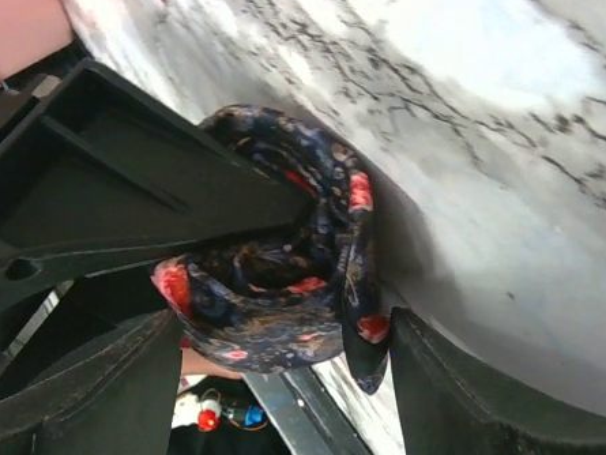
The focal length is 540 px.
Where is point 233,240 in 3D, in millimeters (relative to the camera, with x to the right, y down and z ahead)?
(-20, 4, 156)

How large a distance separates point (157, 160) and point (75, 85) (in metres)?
0.033

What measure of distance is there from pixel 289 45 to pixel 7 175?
86 millimetres

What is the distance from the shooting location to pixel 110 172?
0.515 ft

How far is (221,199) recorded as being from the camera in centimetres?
15.8

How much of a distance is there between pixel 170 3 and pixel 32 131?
0.084m

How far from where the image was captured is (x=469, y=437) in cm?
7.5

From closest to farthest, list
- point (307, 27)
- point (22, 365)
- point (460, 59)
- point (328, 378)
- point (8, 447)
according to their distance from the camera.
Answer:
1. point (8, 447)
2. point (460, 59)
3. point (307, 27)
4. point (22, 365)
5. point (328, 378)

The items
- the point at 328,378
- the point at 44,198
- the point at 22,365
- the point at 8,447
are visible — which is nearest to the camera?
the point at 8,447

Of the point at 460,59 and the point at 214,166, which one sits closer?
the point at 460,59

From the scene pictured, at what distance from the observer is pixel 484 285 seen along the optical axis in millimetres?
118

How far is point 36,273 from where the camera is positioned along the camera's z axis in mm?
144

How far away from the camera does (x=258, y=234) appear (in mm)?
157

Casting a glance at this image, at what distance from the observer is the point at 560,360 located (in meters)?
0.107

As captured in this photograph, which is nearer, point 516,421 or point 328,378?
point 516,421

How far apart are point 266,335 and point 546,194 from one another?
0.301 ft

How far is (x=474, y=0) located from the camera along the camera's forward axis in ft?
0.264

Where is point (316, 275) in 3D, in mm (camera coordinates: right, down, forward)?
(4, 14, 154)

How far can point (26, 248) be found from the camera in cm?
14.7

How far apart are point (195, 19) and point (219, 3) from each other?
3.1 centimetres

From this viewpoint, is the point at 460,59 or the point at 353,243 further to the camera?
the point at 353,243

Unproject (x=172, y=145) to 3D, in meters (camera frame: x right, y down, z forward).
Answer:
(-0.040, -0.025, 0.166)

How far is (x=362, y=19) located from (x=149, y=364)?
8.5cm
